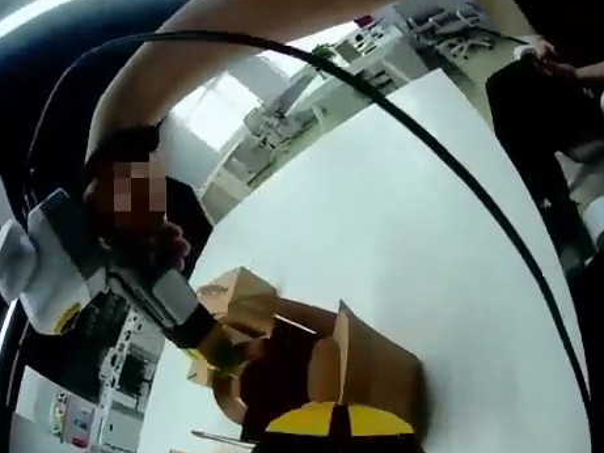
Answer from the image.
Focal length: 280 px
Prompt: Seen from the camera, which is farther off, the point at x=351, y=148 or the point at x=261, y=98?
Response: Of the point at x=351, y=148 and the point at x=261, y=98, the camera is farther from the point at x=261, y=98.

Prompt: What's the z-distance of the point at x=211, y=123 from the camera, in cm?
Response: The point at x=211, y=123 appears at a camera distance of 489.6 cm.

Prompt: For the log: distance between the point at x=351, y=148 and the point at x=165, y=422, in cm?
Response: The Euclidean distance from the point at x=351, y=148 to the point at x=165, y=422 measures 82.6 cm.

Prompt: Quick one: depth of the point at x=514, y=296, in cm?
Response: The distance from the camera to the point at x=514, y=296 is 17.2 cm.

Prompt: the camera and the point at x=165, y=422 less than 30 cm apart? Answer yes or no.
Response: no

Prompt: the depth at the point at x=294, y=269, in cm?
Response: The z-distance from the camera to the point at x=294, y=269 is 46.5 cm.

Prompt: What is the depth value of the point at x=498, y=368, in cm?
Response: Relative to the camera, the point at x=498, y=368 sits at a depth of 14.7 cm.

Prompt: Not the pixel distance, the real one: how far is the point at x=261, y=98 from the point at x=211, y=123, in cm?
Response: Between the point at x=261, y=98 and the point at x=211, y=123, the distance is 112.9 cm.

